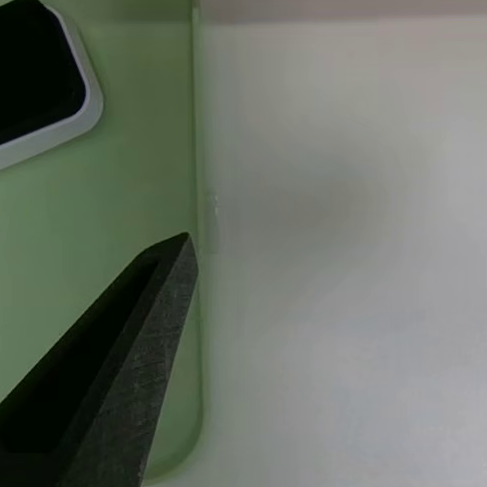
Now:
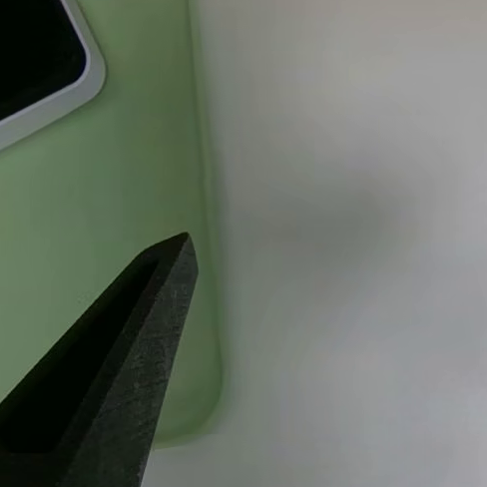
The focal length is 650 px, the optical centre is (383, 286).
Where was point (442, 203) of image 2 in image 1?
[432, 255]
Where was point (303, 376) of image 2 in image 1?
[287, 419]
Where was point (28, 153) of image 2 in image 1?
[19, 179]
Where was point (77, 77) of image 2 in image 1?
[76, 110]
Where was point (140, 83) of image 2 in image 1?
[138, 117]
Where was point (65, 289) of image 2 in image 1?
[49, 320]
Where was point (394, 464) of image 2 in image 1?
out of view
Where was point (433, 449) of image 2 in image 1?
out of view
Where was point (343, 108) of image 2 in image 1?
[341, 156]
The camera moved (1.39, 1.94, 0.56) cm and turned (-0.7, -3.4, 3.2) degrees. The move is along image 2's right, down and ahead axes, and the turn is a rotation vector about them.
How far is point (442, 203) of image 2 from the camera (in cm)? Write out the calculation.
Same point in image 1: (432, 255)
Lens distortion: small
Corrected for the turn = (432, 255) rotated by (0.7, 3.4, -3.2) degrees = (469, 243)
Parallax in y = 243 - 203 = 40 px
Pixels from centre = 243 - 286 = -43 px
Depth = (focal length × move down - pixels from centre × move ahead) / parallax = (650 × 1.94 - (-43) × 0.56) / 40 = (1261 - (-24.08)) / 40 = 1285.08 / 40 = 32.1 cm
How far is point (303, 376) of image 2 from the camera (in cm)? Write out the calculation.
Same point in image 1: (287, 419)
Lens distortion: small
Corrected for the turn = (287, 419) rotated by (0.7, 3.4, -3.2) degrees = (334, 414)
Parallax in y = 414 - 376 = 38 px
Pixels from centre = 414 - 286 = 128 px
Depth = (focal length × move down - pixels from centre × move ahead) / parallax = (650 × 1.94 - 128 × 0.56) / 38 = (1261 - 71.68) / 38 = 1189.32 / 38 = 31.3 cm
